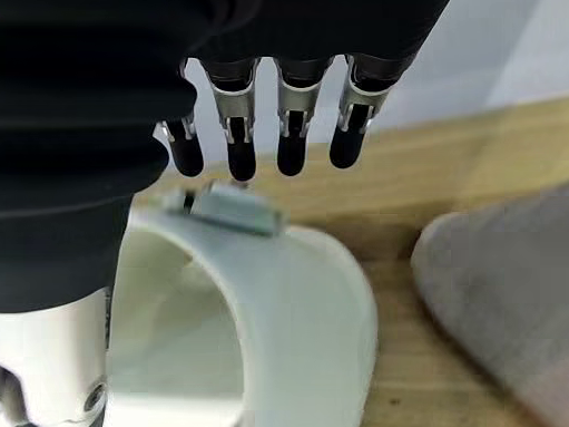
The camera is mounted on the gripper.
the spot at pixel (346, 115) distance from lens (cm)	15.1
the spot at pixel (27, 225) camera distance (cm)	6.6
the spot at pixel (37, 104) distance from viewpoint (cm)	5.1
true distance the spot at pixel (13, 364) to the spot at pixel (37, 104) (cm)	6.5
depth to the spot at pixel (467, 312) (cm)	21.3
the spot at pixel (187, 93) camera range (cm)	6.7
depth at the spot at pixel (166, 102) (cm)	6.4
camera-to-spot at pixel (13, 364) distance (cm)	7.9
